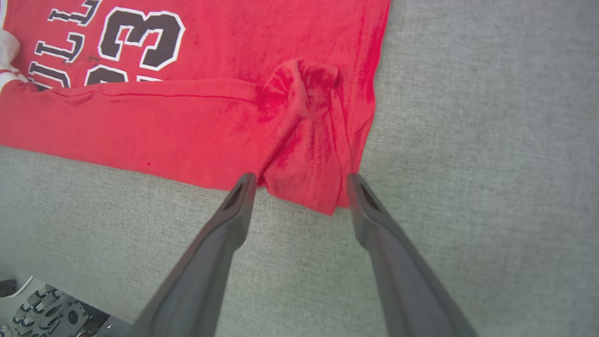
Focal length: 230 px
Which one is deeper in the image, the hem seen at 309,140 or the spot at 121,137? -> Farther: the spot at 121,137
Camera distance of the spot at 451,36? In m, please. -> Somewhere near 0.138m.
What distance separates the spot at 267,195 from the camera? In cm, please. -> 14.9cm from the camera.
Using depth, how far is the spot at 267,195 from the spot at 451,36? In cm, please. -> Approximately 15.3cm.
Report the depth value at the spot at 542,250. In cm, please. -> Close to 12.2cm.
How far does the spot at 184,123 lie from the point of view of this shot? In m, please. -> I'd say 0.154m.
